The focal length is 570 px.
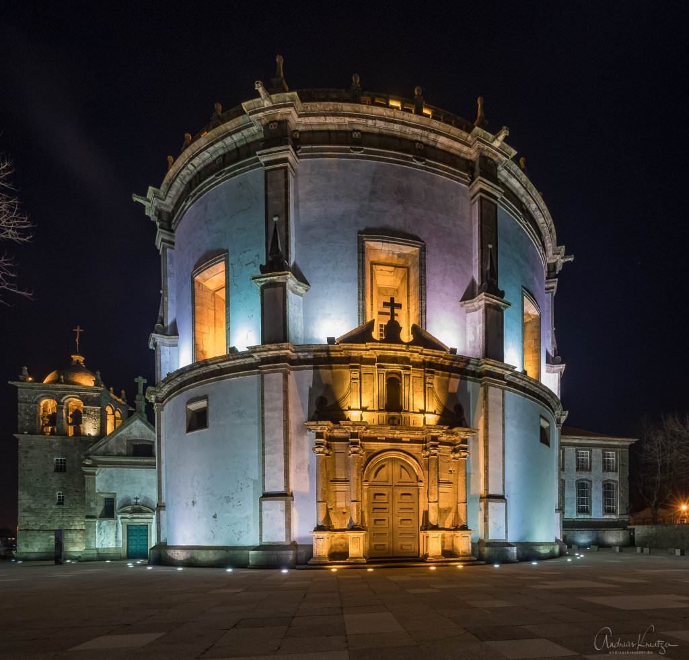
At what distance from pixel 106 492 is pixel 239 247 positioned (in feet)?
88.3

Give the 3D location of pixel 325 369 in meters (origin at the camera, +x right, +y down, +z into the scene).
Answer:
(-0.63, 1.36, 19.58)

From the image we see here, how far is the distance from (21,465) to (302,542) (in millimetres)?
35231

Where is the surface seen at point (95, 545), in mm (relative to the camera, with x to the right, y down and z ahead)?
(-16773, 14571, 38625)

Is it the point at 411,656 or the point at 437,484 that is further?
the point at 437,484

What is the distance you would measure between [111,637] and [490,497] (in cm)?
1555

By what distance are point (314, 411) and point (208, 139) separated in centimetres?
1212

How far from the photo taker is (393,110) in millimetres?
21844

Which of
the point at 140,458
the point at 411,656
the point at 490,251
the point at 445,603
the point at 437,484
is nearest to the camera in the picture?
the point at 411,656

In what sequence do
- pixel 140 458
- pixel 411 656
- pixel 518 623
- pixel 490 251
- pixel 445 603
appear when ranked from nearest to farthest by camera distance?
1. pixel 411 656
2. pixel 518 623
3. pixel 445 603
4. pixel 490 251
5. pixel 140 458

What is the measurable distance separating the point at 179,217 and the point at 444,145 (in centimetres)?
1230

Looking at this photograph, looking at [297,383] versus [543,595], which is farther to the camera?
[297,383]

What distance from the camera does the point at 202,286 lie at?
24.3 metres

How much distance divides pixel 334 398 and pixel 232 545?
19.9 feet

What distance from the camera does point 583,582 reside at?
12477 mm

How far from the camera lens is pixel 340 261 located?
21.1 m

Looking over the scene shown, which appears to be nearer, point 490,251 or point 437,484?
point 437,484

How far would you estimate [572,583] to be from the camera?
12234 mm

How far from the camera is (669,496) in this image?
61.9m

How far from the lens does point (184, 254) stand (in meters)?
25.2

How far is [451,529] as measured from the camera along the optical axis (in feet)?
62.4

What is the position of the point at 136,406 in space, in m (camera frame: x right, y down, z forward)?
(-17.01, 6.28, 46.91)

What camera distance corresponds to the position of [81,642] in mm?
6910
